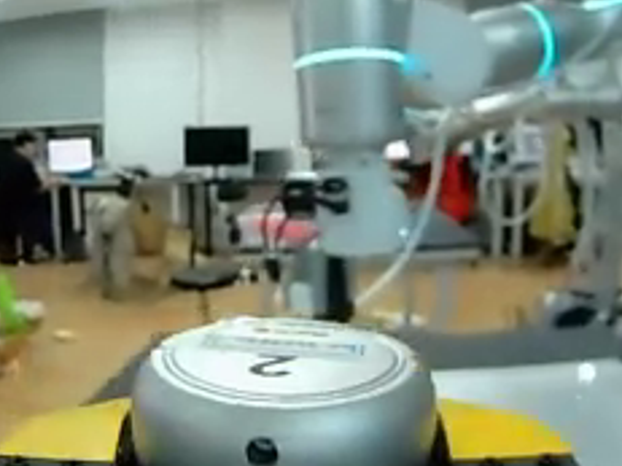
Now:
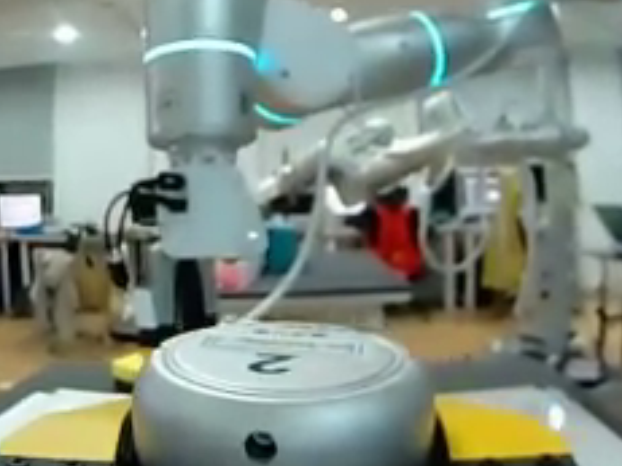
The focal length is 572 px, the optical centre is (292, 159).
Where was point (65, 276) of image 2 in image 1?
[122, 222]
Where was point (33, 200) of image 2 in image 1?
[83, 144]
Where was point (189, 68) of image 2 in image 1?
[346, 77]
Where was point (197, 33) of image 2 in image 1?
[352, 42]
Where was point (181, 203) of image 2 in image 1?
[343, 205]
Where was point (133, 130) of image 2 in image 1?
[184, 74]
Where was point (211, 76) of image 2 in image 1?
[366, 84]
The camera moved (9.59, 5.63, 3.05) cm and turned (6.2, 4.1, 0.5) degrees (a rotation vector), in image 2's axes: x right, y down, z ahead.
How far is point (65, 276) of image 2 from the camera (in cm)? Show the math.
Same point in image 1: (122, 222)
Lens distortion: too large to triangulate
Depth ≈ 339.3 cm
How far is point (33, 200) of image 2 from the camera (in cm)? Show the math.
Same point in image 1: (83, 144)
Lens distortion: too large to triangulate
Depth ≈ 472.9 cm
